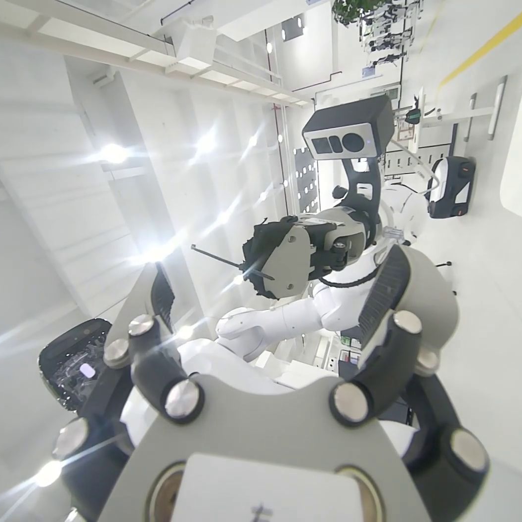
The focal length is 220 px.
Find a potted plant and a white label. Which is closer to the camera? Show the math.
Potted plant: at (342, 13), depth ~ 404.0 cm
White label: at (220, 488), depth ~ 4.5 cm
Depths: 4.5 < 404.0
Closer: white label
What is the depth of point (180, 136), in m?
4.914
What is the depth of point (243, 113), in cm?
626.4
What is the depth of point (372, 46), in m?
5.321
